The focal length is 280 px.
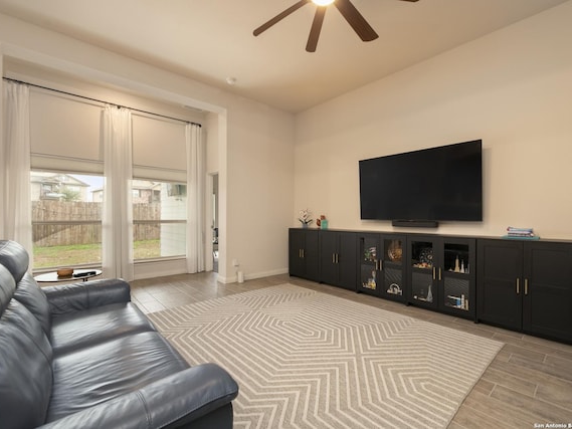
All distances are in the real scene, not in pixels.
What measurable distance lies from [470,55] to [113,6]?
4.00m

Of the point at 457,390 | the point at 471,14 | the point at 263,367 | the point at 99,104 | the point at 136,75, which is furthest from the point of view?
the point at 99,104

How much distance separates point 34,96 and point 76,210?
1.75m

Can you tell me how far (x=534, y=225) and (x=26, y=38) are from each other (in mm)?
5799

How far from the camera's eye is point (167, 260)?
5.58 metres

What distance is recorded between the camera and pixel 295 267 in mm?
5216

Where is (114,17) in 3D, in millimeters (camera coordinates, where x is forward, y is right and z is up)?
(3045, -1804, 2079)

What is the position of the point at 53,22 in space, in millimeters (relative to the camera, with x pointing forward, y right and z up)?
(3163, -2509, 2084)

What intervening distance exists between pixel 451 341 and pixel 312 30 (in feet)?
10.2

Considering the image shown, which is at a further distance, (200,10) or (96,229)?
(96,229)

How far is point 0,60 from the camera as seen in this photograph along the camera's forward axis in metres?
3.07

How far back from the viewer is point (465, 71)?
3340 millimetres

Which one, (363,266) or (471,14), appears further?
(363,266)

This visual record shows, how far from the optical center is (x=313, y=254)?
4.86 meters

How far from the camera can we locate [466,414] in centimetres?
159

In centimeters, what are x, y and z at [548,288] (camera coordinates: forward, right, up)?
(248, 244, -69)

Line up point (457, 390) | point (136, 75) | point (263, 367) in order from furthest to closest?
point (136, 75) → point (263, 367) → point (457, 390)

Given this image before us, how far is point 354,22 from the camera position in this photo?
7.87ft

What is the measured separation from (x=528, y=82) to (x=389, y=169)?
171 centimetres

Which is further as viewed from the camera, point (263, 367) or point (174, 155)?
point (174, 155)

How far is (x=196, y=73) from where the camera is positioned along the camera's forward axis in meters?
4.17

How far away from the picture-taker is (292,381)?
1.96 m

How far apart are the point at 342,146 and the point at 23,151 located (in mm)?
4768
